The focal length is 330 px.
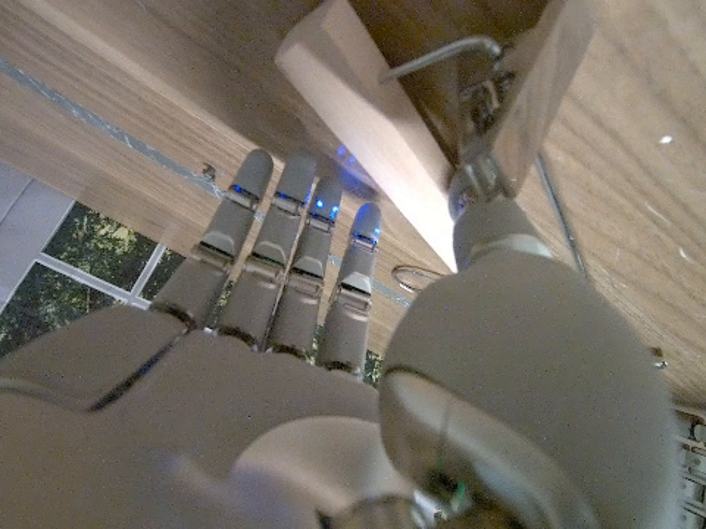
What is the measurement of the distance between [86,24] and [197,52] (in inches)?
2.31

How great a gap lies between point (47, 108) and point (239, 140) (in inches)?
6.50

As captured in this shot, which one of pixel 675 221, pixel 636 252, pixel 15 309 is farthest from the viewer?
pixel 15 309

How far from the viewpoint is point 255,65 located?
0.136m

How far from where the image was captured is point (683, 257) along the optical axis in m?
0.155

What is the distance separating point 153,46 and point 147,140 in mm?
87

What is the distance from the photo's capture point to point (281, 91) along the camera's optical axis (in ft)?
0.472

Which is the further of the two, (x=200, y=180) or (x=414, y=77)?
(x=200, y=180)

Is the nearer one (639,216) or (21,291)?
(639,216)

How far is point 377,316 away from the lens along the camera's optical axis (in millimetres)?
390

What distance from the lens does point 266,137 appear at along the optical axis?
0.173 metres

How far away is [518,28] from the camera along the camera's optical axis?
3.87 inches

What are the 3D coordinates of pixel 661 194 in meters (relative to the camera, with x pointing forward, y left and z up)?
(0.131, -0.113, 0.023)

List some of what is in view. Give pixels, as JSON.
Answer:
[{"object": "stick", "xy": [365, 132]}]

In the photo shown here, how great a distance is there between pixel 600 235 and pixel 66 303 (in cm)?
52.8

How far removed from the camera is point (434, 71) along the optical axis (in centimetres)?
11.6

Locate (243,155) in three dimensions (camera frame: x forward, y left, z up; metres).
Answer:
(0.194, 0.067, 0.061)

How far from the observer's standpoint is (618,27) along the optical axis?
92mm
